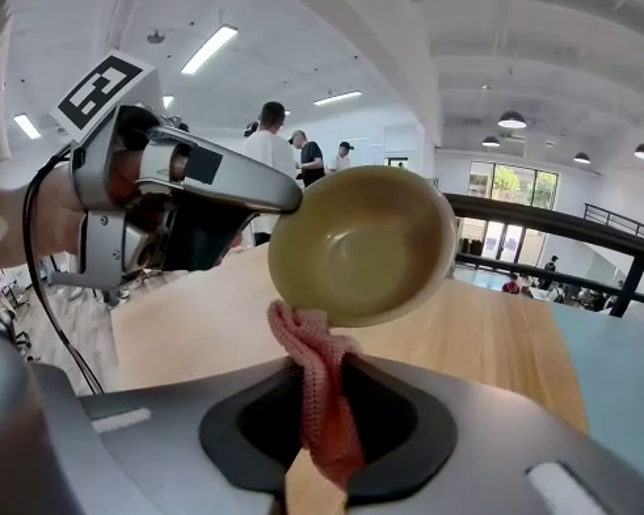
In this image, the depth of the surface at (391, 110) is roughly 171.4 inches.
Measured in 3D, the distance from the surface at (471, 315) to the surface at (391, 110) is 229.3 inches.
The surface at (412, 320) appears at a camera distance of 17.7 inches.
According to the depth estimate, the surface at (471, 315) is 17.2 inches from the camera.
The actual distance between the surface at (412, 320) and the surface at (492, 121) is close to 318.4 inches.
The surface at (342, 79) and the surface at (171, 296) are 232.9 inches apart.
